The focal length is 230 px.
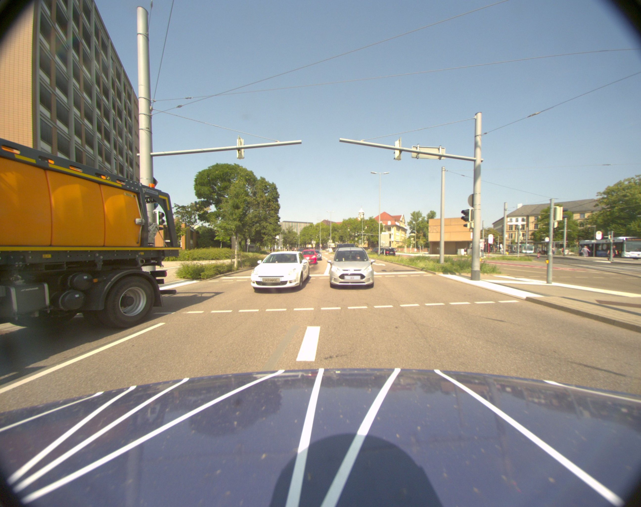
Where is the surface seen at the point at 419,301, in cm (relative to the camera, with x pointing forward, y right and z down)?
(696, 303, 140)

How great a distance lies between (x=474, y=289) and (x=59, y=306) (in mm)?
11118

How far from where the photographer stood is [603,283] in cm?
1033

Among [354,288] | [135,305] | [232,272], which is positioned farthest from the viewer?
[232,272]

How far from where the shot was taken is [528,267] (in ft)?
59.0

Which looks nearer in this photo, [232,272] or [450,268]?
[450,268]

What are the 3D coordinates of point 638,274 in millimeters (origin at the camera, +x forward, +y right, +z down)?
(13672, 19213, 1129)

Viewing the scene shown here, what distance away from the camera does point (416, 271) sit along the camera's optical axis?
14669 mm

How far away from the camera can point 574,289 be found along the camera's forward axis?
878cm

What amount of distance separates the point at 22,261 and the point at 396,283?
10371 millimetres

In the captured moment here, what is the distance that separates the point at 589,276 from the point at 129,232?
20508 mm

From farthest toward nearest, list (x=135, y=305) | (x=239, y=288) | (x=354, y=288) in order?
1. (x=239, y=288)
2. (x=354, y=288)
3. (x=135, y=305)

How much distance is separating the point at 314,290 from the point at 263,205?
40.2 metres

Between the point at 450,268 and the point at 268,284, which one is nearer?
the point at 268,284

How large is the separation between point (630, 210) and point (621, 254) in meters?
53.6

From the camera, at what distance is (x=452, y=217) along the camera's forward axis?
149 feet

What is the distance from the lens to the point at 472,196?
9833 millimetres

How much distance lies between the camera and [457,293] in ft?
26.3

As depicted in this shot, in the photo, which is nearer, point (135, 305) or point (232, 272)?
point (135, 305)

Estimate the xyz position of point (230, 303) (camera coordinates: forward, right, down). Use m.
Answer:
(7.15, -2.89, 1.50)

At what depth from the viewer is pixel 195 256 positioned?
25.6 metres

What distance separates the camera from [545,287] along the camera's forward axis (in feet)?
29.9

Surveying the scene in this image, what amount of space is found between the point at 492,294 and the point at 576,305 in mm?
2019
